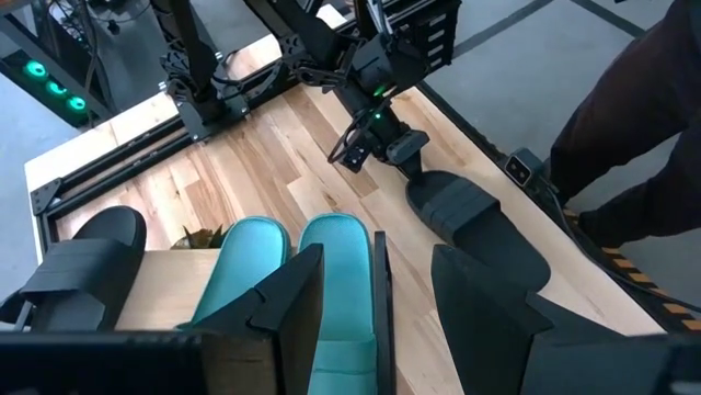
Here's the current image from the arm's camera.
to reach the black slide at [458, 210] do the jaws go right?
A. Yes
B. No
A
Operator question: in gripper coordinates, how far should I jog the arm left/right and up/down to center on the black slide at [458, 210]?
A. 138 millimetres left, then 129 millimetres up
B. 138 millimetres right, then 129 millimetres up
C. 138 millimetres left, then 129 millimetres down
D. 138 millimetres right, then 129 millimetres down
D
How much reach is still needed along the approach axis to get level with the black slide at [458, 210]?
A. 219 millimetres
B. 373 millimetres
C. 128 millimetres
B
